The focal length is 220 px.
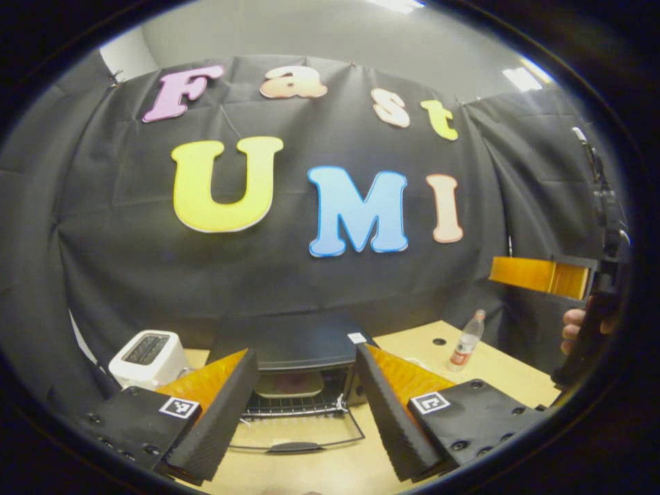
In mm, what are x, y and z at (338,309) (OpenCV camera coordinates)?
(33, 235, 709)

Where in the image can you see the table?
(499, 364)

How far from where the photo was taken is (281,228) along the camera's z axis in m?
0.632

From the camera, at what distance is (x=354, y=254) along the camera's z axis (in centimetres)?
70.6

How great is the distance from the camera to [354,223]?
2.314 feet

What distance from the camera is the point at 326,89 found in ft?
2.108

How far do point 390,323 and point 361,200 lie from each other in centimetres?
52.4

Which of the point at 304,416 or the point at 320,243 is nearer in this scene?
the point at 304,416

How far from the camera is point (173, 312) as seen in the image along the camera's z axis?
1.769 ft

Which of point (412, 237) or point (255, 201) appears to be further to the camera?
point (412, 237)

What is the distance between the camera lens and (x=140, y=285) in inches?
19.34

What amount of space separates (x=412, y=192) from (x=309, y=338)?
2.180ft

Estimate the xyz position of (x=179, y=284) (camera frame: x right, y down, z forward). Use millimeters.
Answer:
(-448, 128, 539)

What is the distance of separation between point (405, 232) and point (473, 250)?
0.436m

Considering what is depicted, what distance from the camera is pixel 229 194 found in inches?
22.92

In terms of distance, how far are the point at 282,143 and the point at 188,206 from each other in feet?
1.210

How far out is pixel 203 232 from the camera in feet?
1.816

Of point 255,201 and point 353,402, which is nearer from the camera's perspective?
point 353,402
